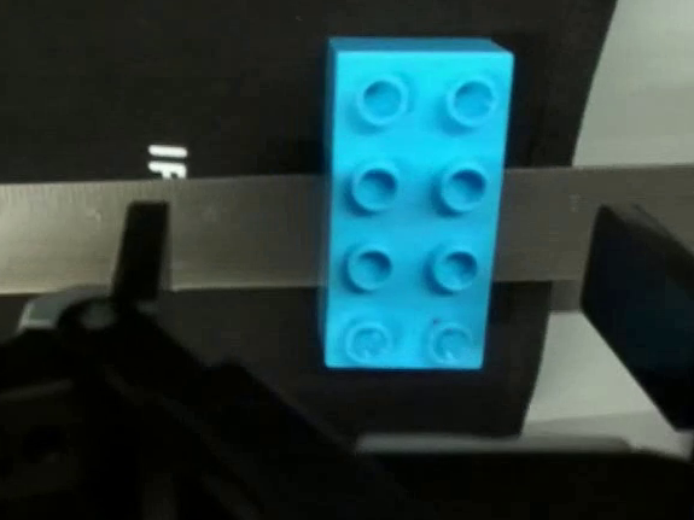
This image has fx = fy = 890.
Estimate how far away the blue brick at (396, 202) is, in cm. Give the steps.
True size: about 3.4 cm
Opposite edges: (326, 200), (497, 206)
Apparent size = sqrt((497 - 326)^2 + (206 - 200)^2) = 171 px
Depth = focal length * true size / apparent size = 890 * 3.4 / 171 = 17.7 cm
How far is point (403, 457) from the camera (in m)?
0.091
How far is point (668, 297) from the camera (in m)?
0.136
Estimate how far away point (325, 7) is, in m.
0.191
